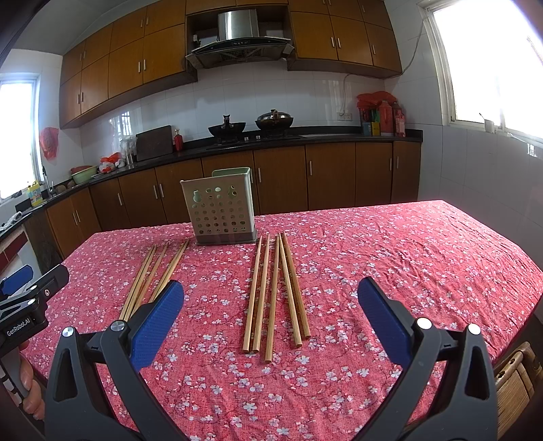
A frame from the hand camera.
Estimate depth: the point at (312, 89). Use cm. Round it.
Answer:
About 173 cm from the camera.
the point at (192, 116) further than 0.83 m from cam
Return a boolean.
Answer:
True
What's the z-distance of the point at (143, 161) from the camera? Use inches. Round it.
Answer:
63 in from the camera.
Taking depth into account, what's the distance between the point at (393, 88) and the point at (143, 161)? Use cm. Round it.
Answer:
My estimate is 260 cm.
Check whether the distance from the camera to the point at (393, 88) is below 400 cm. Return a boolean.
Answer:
True
